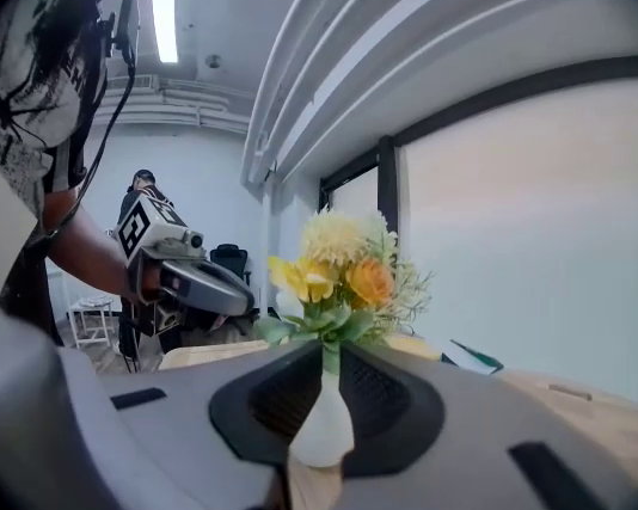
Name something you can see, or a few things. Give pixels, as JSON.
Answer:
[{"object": "vase", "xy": [325, 423]}]

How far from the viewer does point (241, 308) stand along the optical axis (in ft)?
0.549

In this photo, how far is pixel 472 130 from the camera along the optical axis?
58.3cm

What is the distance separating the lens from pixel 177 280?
0.155m

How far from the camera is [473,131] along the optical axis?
57.9 cm
